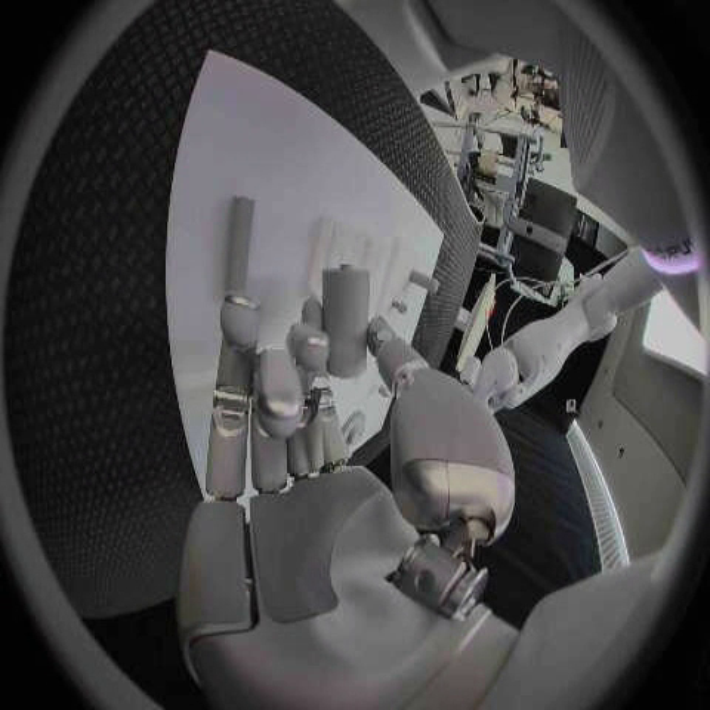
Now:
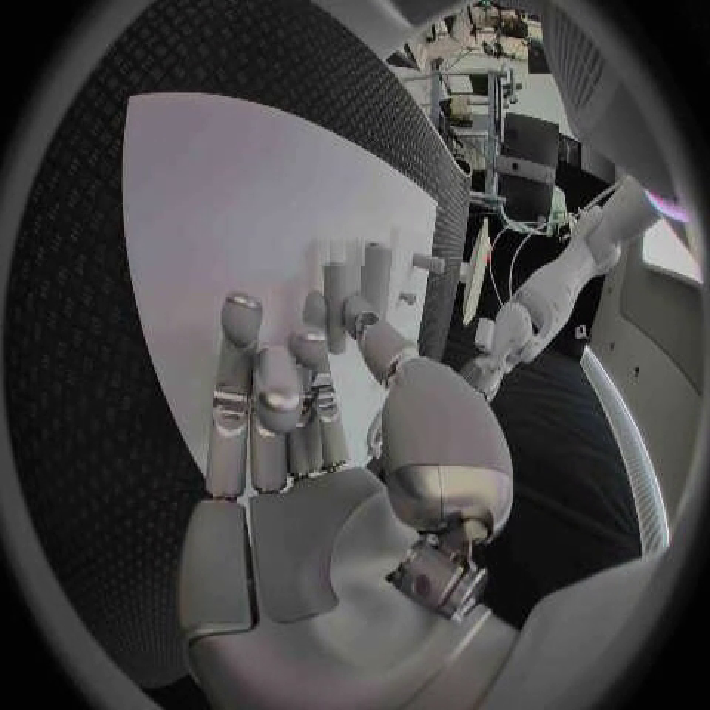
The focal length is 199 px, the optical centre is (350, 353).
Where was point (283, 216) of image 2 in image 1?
[300, 187]
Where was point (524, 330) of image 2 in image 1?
[509, 376]
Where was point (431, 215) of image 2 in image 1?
[435, 244]
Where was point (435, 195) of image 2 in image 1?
[443, 229]
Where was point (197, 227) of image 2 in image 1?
[232, 166]
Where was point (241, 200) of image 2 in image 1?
[270, 161]
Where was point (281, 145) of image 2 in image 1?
[311, 132]
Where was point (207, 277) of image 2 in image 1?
[229, 208]
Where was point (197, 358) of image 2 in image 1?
[202, 270]
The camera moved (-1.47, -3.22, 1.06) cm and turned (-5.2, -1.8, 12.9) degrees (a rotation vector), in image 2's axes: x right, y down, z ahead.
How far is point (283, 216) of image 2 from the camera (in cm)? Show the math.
Match in image 1: (300, 187)
Lens distortion: too large to triangulate
Depth ≈ 10.9 cm
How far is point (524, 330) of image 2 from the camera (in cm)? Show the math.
Match in image 1: (509, 376)
Lens distortion: too large to triangulate
Depth ≈ 30.3 cm
